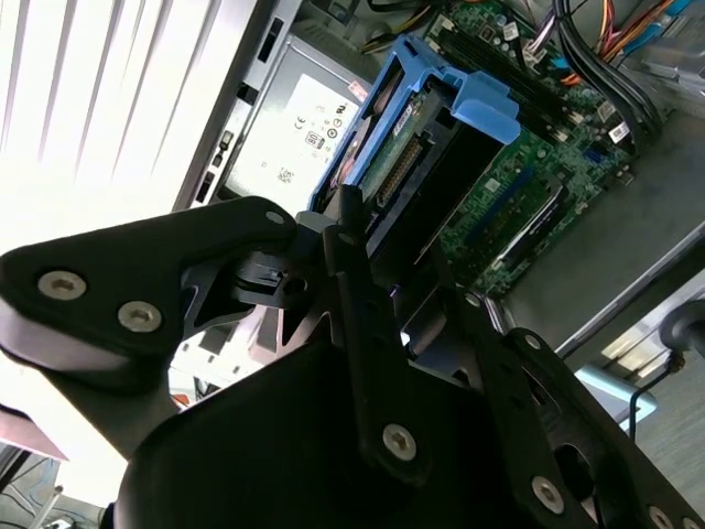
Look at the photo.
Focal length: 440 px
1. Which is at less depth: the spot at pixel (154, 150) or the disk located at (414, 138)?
The disk located at (414, 138)
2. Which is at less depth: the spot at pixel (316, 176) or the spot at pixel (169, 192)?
The spot at pixel (316, 176)
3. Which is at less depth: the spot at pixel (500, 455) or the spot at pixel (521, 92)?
The spot at pixel (500, 455)
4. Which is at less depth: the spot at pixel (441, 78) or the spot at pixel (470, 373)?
The spot at pixel (470, 373)
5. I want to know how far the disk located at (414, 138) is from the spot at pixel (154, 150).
42.9 cm
